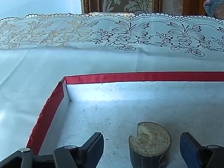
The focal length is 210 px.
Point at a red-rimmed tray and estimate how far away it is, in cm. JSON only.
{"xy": [172, 77], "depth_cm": 24.2}
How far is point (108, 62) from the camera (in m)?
0.32
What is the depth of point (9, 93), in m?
0.25
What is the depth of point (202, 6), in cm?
104.7
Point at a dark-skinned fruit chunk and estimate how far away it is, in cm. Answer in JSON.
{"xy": [150, 153], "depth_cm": 15.0}
